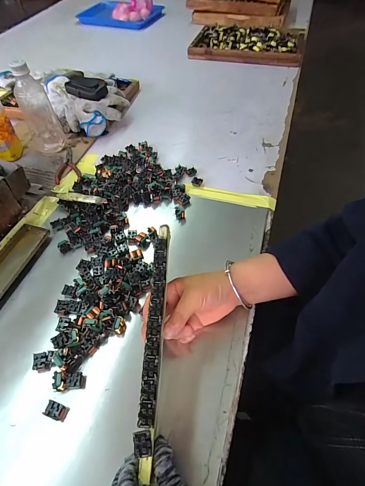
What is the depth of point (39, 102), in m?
0.548
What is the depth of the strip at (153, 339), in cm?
29.6
